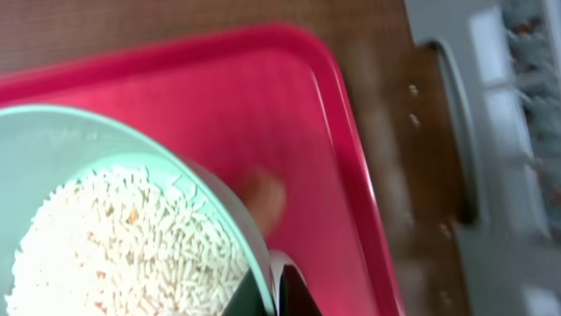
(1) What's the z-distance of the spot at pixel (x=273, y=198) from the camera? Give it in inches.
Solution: 9.7 inches
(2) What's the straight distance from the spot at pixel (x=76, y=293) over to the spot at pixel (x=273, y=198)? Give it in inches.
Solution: 6.0 inches
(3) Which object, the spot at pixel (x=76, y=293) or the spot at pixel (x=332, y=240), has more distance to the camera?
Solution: the spot at pixel (x=332, y=240)
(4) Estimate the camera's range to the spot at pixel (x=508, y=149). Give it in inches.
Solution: 8.7 inches
